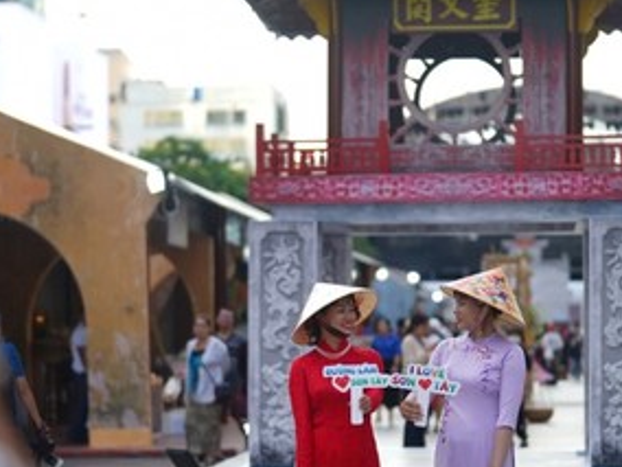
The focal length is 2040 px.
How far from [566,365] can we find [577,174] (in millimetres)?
36800

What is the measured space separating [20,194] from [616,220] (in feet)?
28.3

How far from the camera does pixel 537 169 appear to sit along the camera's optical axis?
17.2 metres

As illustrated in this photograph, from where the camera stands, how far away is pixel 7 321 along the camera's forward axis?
2831 cm

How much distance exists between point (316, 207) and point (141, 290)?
600 cm

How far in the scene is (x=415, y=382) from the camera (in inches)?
355

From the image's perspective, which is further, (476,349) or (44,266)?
(44,266)

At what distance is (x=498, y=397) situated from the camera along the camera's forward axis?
353 inches

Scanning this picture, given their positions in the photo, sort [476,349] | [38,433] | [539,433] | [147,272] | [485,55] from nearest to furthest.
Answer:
[476,349] → [38,433] → [485,55] → [147,272] → [539,433]

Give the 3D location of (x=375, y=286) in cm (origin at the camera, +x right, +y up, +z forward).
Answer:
(134, -109, 4241)

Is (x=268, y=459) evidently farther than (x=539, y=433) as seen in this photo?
No

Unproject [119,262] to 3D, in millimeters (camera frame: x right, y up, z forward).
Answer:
(-2156, -322, 23011)

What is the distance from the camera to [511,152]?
57.8ft

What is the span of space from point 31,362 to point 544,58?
40.8 feet

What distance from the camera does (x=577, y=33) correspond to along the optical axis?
59.7 feet

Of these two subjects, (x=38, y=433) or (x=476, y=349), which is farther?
(x=38, y=433)

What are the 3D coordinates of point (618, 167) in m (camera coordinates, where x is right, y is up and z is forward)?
(2.56, 0.55, 16.97)

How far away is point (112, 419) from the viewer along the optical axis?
2314 cm

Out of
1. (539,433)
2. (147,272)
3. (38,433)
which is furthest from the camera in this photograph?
(539,433)

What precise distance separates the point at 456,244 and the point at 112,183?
119 ft

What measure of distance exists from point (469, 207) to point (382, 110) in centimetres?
141

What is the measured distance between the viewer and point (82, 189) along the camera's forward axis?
23131 mm

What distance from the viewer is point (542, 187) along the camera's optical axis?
55.9ft
